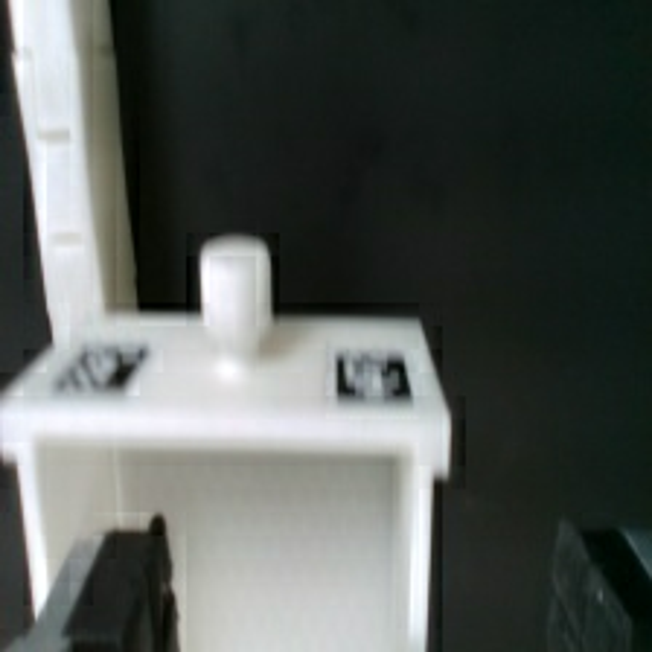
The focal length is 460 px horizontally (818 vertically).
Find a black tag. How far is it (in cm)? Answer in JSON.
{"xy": [362, 374], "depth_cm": 12.8}
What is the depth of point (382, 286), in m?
0.201
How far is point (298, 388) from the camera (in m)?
0.121
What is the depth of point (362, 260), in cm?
19.9
